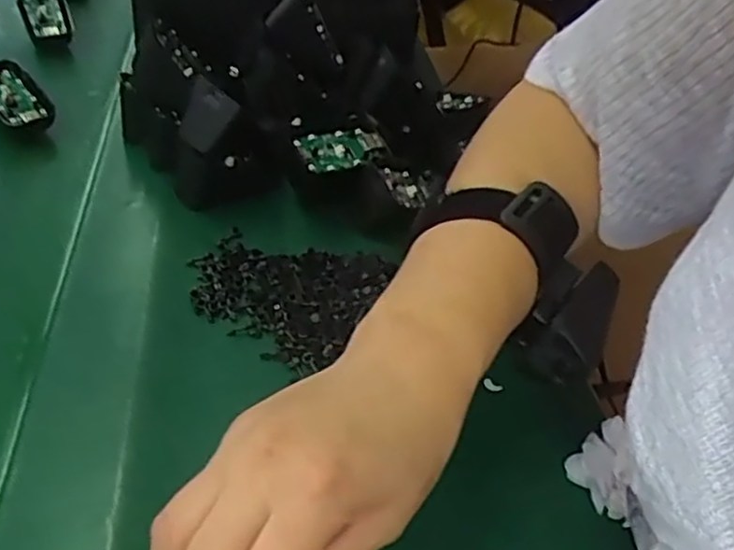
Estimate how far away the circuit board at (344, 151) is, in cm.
45.9
